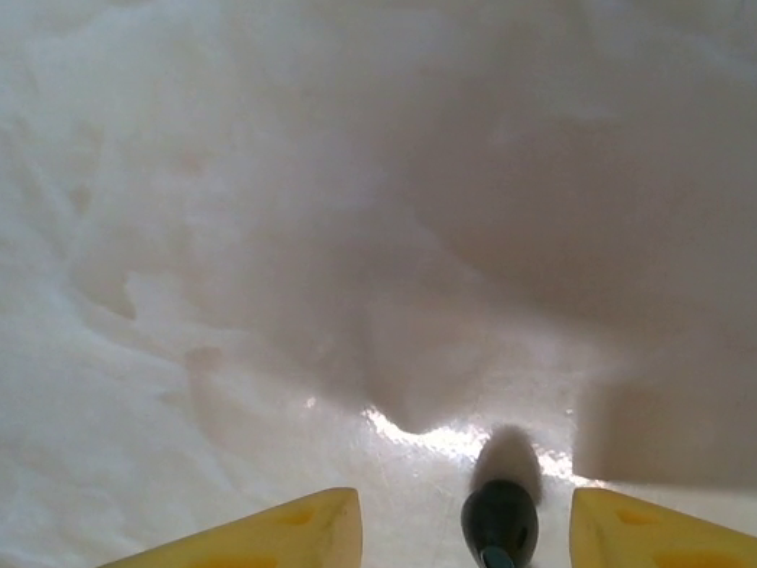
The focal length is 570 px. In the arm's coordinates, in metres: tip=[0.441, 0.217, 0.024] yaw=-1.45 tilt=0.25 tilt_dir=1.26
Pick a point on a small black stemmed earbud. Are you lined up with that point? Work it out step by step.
Small black stemmed earbud: at (500, 526)
Going straight down, the gripper lands at: (472, 495)
Gap right in the image ≈ 0.006 m
Gap up in the image ≈ -0.003 m
Image right, in the arm's axes = (cos(yaw), sin(yaw)) = (cos(-1.45), sin(-1.45)) = (0.121, -0.993)
Image up, in the arm's axes = (-sin(yaw), cos(yaw)) = (0.993, 0.121)
Move = gap right × image right + gap up × image up = 0.006 × (0.121, -0.993) + (-0.003) × (0.993, 0.121) = (-0.002, -0.006) m
New position = tip + move = (0.441, 0.217) + (-0.002, -0.006) = (0.439, 0.211) m
Distance to move = √((-0.002)² + (-0.006)²) = 0.006 m
Lined up (within 0.02 m)? 0.006 < 0.02, so yes
